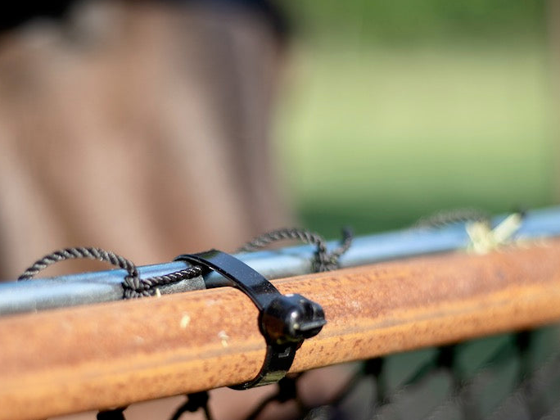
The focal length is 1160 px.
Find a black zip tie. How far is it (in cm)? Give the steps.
Position in the image: (270, 315)
Edges: (217, 250), (295, 351)
Size in the image = sqrt((295 - 217)**2 + (351 - 250)**2) = 128 px
Actual size ~ 5.0 cm
Depth = focal length * actual size / size in the image = 1160 * 5.0 / 128 = 45.3 cm
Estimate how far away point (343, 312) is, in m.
0.477
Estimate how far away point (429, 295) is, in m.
0.509
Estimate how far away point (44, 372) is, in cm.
41.4
